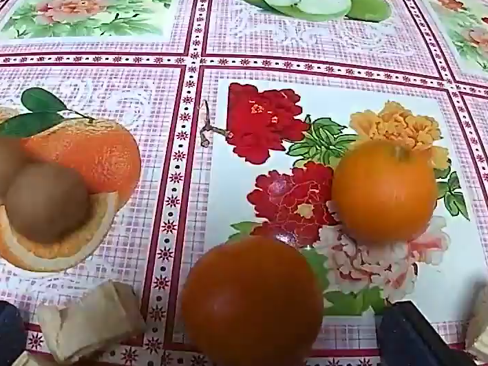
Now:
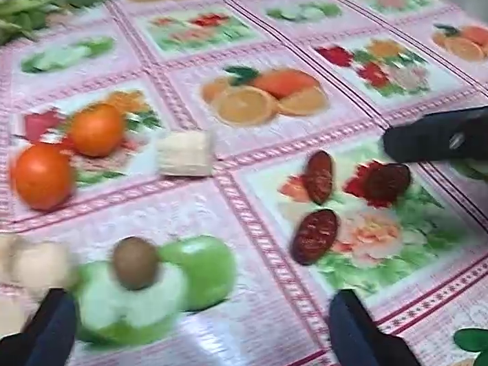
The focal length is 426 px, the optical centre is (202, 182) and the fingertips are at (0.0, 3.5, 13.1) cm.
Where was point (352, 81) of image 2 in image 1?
out of view
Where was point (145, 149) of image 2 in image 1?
[440, 262]
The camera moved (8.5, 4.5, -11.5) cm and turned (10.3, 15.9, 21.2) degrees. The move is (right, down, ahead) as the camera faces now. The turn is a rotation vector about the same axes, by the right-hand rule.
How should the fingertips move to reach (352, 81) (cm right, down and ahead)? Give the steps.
Match in image 1: out of view, so can't triangulate
Estimated depth: about 30.2 cm
Right of the camera: about 11.3 cm
Down from the camera: about -7.6 cm
Offset = (right, down, depth) - fingertips = (11.3, -7.6, 30.2) - (0.0, 3.5, 13.1) = (11.3, -11.1, 17.1) cm
Between the fingers? no
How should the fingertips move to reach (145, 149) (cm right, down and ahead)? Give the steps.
Match in image 1: (440, 262)
Lens distortion: too large to triangulate
Estimated depth: about 24.9 cm
Right of the camera = (x - centre x) * depth / focal length = (145 - 202) * 24.9 / 426 = -3.3 cm
Down from the camera = (y - centre y) * depth / focal length = (149 - 182) * 24.9 / 426 = -1.9 cm
Offset = (right, down, depth) - fingertips = (-3.3, -1.9, 24.9) - (0.0, 3.5, 13.1) = (-3.3, -5.4, 11.8) cm
Between the fingers? no
